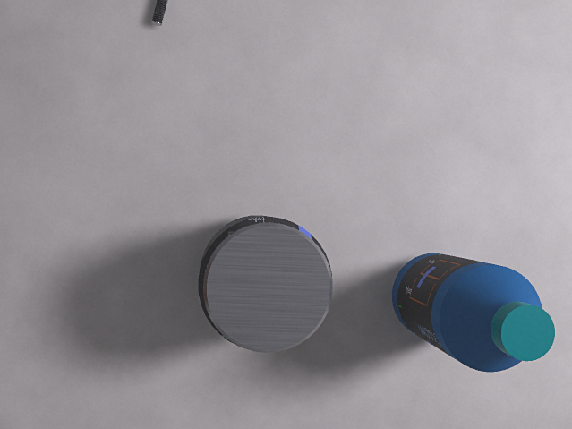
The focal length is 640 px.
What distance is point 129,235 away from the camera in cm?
46.6

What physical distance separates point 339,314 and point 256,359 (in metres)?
0.07

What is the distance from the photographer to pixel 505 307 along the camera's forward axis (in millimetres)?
354

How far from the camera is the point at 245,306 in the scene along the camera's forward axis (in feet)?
1.23

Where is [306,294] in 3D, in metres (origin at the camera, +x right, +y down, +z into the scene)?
(0.012, 0.047, 0.378)

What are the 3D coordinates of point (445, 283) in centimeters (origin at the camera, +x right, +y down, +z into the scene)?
(9.8, 4.2, 39.8)

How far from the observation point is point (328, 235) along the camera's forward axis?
48.3 cm

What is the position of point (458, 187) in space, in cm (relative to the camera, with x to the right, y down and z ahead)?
(13.1, -2.0, 49.4)

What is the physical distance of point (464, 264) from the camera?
408 millimetres

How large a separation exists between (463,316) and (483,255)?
0.441 ft

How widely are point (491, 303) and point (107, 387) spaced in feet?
0.90

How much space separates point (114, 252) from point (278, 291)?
151mm

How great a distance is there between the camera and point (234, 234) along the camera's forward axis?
37.4 centimetres

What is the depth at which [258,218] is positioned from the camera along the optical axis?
393 mm

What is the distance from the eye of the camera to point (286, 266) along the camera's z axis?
1.234 ft

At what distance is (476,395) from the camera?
0.50m
